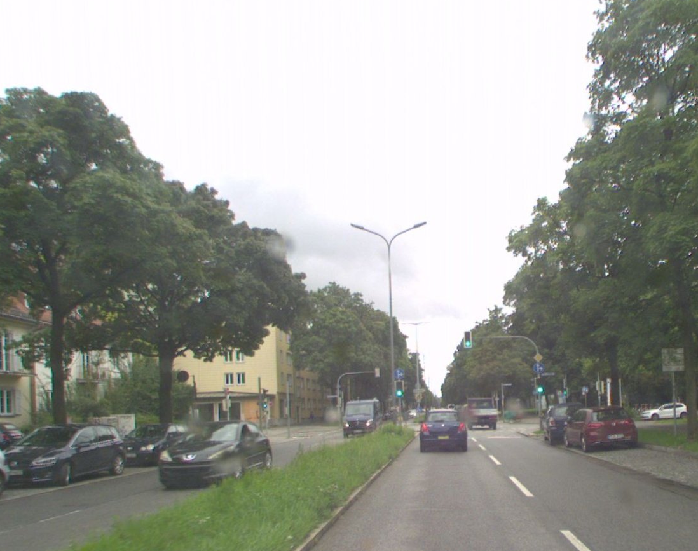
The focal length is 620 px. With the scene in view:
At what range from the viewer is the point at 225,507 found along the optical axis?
732 cm

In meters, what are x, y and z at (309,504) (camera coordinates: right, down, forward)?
(-0.49, 2.84, 7.56)

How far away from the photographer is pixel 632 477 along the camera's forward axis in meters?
11.7

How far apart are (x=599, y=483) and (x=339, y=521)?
5879 mm

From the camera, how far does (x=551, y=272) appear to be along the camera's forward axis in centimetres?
2464

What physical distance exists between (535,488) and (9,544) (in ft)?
26.9

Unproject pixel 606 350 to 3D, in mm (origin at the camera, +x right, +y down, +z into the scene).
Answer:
(11219, 3059, 25379)

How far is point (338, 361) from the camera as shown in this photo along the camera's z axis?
225ft

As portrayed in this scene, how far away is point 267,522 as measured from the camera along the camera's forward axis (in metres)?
6.42

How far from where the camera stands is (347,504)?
8959mm

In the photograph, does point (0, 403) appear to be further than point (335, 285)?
No

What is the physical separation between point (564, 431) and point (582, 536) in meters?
16.4

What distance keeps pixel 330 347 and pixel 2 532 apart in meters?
60.8

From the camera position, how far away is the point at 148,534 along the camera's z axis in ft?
19.5

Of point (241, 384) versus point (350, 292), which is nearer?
point (241, 384)

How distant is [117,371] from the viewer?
46681mm

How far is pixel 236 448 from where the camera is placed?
14376 millimetres

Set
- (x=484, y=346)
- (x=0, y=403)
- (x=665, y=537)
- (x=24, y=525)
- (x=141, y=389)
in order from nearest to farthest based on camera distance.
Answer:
(x=665, y=537) → (x=24, y=525) → (x=0, y=403) → (x=141, y=389) → (x=484, y=346)

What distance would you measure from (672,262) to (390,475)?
1163cm

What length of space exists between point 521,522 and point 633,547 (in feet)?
6.05

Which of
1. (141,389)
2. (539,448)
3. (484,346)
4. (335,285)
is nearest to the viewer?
(539,448)

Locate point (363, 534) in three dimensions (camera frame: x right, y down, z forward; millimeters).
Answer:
(185, 3073, 7103)
